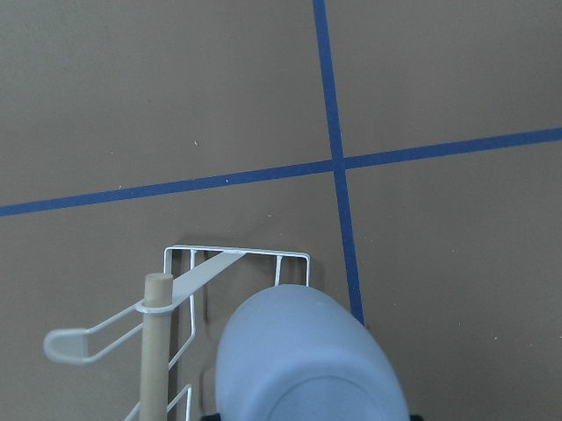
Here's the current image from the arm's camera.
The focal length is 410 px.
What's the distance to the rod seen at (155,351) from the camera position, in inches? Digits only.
7.9
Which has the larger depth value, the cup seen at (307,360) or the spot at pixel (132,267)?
spot at pixel (132,267)
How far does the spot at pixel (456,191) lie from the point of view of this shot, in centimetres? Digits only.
34.0
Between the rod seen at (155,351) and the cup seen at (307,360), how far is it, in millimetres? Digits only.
83
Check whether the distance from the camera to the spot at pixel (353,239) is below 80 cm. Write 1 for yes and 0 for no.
1
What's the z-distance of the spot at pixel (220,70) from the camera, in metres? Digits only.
0.364
